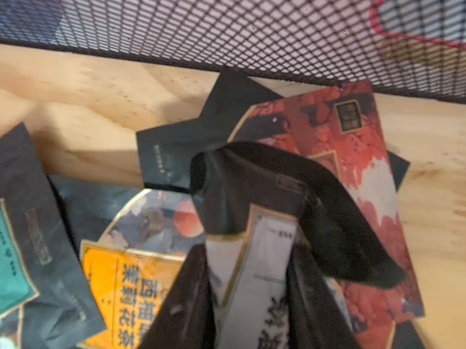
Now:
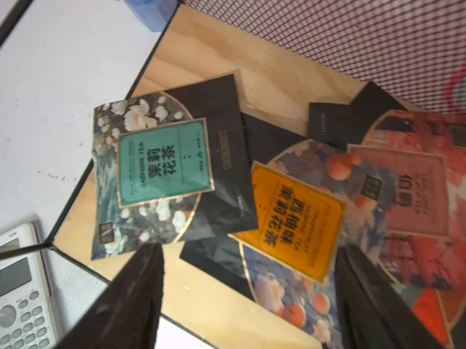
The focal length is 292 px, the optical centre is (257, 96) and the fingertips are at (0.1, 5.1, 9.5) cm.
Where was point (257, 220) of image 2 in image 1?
[104, 319]
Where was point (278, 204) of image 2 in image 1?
[124, 293]
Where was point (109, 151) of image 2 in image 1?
out of view
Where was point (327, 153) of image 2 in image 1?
[171, 203]
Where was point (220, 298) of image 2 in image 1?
out of view
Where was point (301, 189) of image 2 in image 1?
[148, 263]
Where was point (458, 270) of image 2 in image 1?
[371, 298]
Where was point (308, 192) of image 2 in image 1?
[158, 265]
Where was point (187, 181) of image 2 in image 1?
[1, 294]
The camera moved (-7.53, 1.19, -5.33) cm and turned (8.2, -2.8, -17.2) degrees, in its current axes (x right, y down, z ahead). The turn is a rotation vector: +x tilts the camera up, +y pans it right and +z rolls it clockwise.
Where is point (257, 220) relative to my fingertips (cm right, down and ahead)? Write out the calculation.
Same point in image 1: (104, 319)
Lens distortion: small
With the camera's turn undone = (104, 319) rotated by (-8.2, 2.8, 17.2) degrees = (35, 323)
Shift in x = 35 - 257 = -222 px
Pixels from centre = 35 - 257 = -222 px
Depth = (focal length * move right - pixels from centre * move ahead) / shift = (292 * (-7.53) - (-222) * (-5.33)) / (-222) = (-2198.76 - 1183.26) / (-222) = -3382.02 / (-222) = 15.2 cm
Right of the camera ~ 0.0 cm
Down from the camera ~ 6.0 cm
From the fingertips = (right, down, depth) - fingertips = (0.0, 6.0, 15.2) - (0.1, 5.1, 9.5) = (-0.1, 0.9, 5.7) cm
Between the fingers? no
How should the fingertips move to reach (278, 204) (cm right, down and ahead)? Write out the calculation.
Same point in image 1: (124, 293)
Lens distortion: small
With the camera's turn undone = (124, 293) rotated by (-8.2, 2.8, 17.2) degrees = (66, 301)
Shift in x = 66 - 278 = -212 px
Pixels from centre = 66 - 257 = -191 px
Depth = (focal length * move right - pixels from centre * move ahead) / shift = (292 * (-7.53) - (-191) * (-5.33)) / (-212) = (-2198.76 - 1018.03) / (-212) = -3216.79 / (-212) = 15.2 cm
Right of the camera ~ 1.1 cm
Down from the camera ~ 5.3 cm
From the fingertips = (right, down, depth) - fingertips = (1.1, 5.3, 15.2) - (0.1, 5.1, 9.5) = (1.0, 0.2, 5.7) cm
Between the fingers? no
